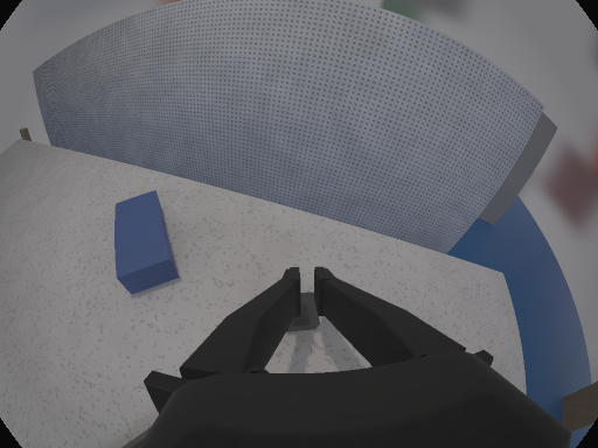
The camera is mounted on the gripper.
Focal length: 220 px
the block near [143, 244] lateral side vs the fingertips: left
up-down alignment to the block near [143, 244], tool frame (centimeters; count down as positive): -2.2
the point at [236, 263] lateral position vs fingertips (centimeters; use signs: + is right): -6.8
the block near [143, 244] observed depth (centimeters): 17.4
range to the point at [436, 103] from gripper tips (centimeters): 35.6
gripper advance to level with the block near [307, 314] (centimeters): 2.2
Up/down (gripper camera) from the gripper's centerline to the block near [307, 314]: down
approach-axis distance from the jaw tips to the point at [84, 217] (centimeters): 7.0
